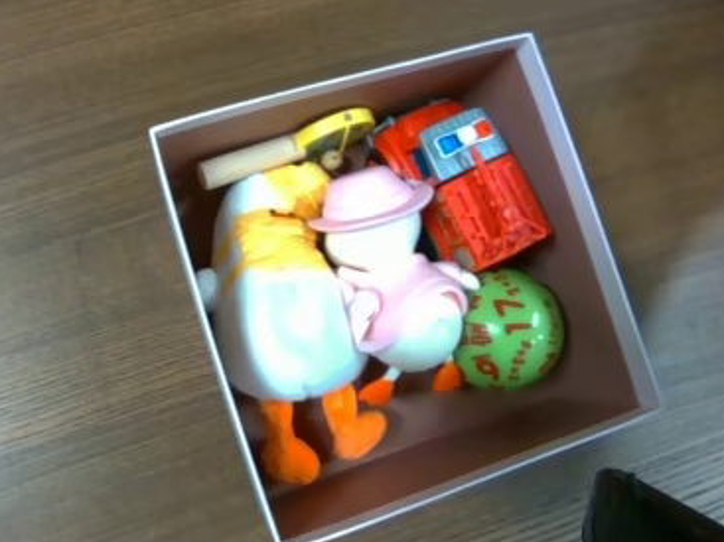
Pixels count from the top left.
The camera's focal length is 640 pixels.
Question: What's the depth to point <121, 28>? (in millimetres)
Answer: Estimated at 362 millimetres.

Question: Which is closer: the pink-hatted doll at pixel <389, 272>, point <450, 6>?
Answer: the pink-hatted doll at pixel <389, 272>

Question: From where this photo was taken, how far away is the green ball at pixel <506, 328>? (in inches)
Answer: That's 12.9 inches.

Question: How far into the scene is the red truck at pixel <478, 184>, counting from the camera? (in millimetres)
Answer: It's 327 millimetres away.

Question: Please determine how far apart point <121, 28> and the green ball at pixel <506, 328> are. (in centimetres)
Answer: Close to 27.5 centimetres.

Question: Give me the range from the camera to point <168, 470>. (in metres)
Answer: The camera is 0.339 metres from point <168, 470>.

